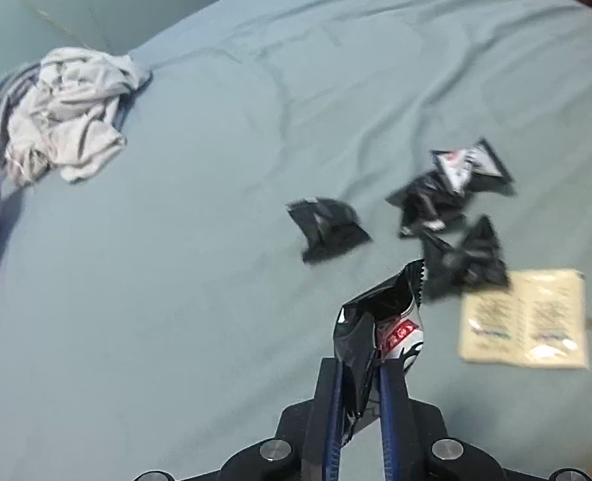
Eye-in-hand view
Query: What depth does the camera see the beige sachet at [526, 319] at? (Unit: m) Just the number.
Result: 0.260
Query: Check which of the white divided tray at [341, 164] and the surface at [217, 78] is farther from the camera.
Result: Not in this picture.
